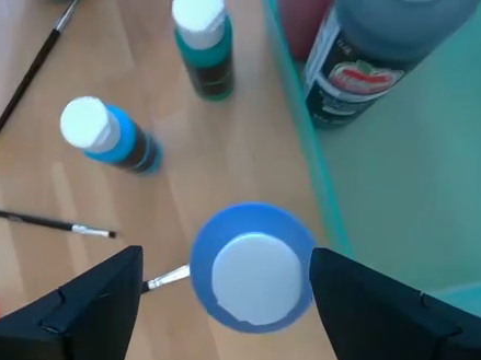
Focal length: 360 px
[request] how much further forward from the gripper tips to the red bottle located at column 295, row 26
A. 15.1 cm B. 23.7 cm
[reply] A. 15.1 cm
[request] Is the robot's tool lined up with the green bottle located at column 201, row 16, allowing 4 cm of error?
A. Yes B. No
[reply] B. No
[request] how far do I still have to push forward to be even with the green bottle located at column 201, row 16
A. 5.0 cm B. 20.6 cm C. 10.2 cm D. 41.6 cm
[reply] C. 10.2 cm
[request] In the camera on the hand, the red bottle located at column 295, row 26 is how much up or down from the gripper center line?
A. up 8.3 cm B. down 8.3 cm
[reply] A. up 8.3 cm
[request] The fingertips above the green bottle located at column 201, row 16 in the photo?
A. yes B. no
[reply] B. no
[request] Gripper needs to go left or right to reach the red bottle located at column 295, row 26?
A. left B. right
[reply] B. right
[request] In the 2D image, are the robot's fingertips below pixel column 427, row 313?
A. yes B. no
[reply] B. no
